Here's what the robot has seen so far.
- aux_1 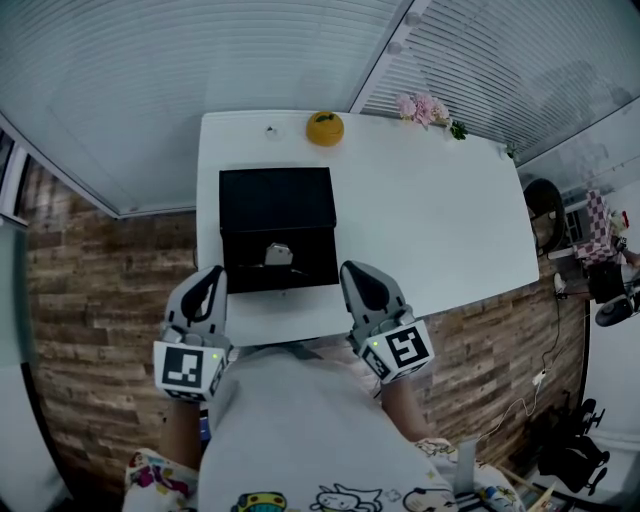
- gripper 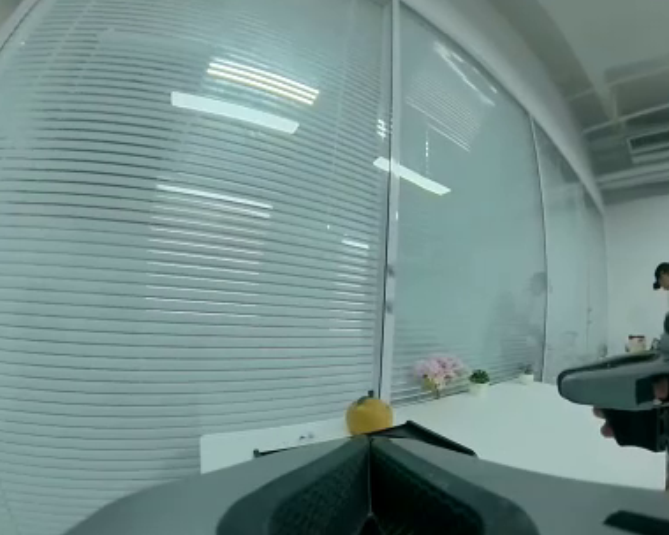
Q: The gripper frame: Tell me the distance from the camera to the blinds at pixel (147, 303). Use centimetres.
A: Measured from the camera, the blinds at pixel (147, 303) are 43.4 cm away.
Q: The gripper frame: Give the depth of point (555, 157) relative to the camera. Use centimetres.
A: The camera is separated from point (555, 157) by 149.3 cm.
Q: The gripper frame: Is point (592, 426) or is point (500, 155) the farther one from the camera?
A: Looking at point (592, 426) and point (500, 155), the one further back is point (500, 155).
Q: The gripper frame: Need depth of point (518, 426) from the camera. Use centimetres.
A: Point (518, 426) lies at roughly 45.8 cm from the camera.
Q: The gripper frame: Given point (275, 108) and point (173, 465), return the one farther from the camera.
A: Depth comparison of point (275, 108) and point (173, 465): the farther is point (275, 108).
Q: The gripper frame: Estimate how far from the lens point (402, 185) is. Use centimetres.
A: In camera coordinates, point (402, 185) has a depth of 74.3 cm.
